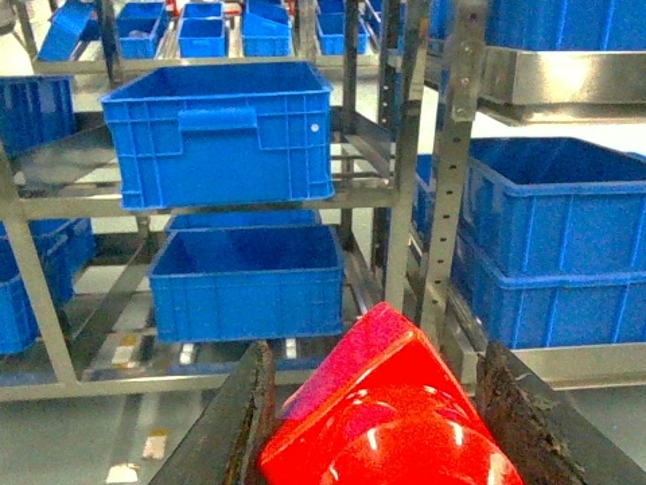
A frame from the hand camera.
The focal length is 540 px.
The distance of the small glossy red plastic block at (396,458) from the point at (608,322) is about 113.9cm.
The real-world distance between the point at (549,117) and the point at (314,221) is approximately 80.2cm.
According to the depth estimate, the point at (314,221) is 149.8cm from the camera.
